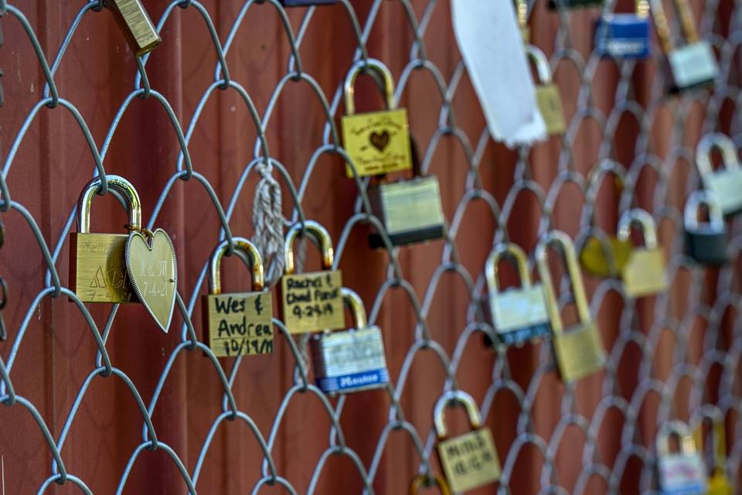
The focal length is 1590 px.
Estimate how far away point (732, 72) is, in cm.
111.6
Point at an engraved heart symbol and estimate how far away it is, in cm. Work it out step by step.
Position in the image: (153, 273)
Edges: (141, 233), (165, 332)
Size in pixels = sqrt((165 - 141)^2 + (332 - 233)^2) = 102 px
True size: about 4.4 cm
Depth = focal length * true size / size in pixels = 1590 * 4.4 / 102 = 68.6 cm
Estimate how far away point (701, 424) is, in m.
1.098
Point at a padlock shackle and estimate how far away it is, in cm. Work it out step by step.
Position in the image: (570, 271)
Edges: (551, 230), (563, 331)
Size in pixels = sqrt((563 - 551)^2 + (331 - 230)^2) = 102 px
True size: about 5.9 cm
Depth = focal length * true size / size in pixels = 1590 * 5.9 / 102 = 92.0 cm
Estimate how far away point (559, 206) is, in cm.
97.9
